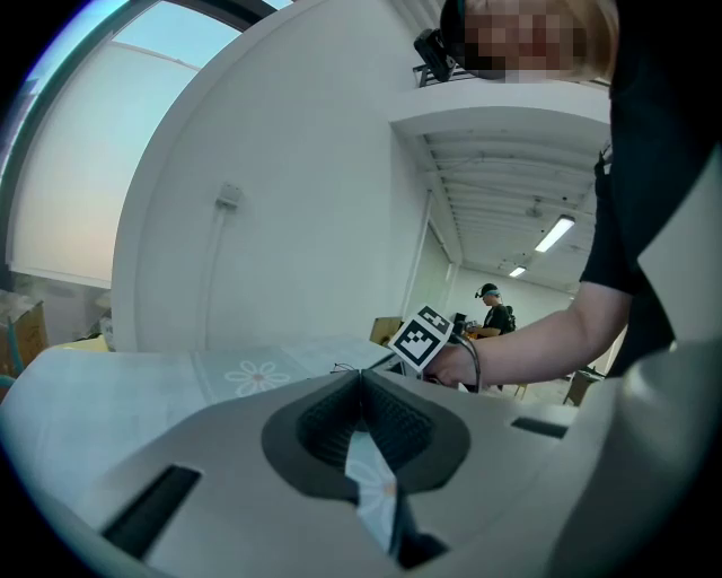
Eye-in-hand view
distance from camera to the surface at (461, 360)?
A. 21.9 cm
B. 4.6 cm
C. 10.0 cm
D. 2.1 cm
A.
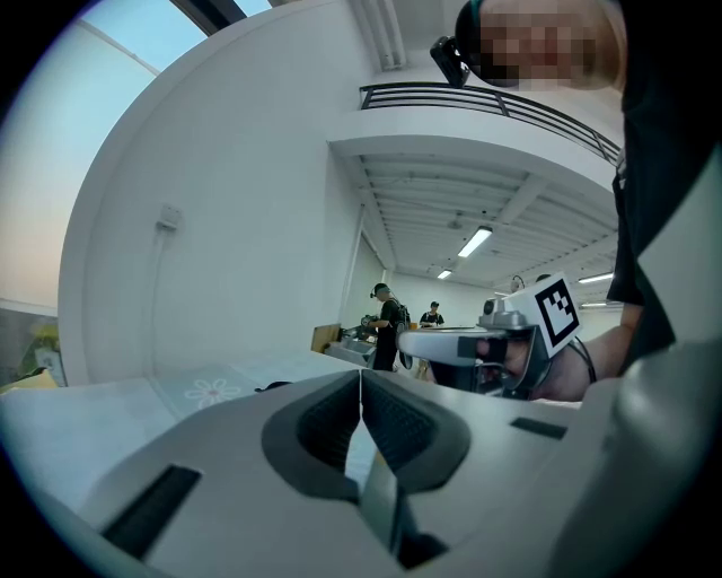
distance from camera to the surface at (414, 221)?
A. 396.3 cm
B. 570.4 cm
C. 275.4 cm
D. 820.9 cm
C.
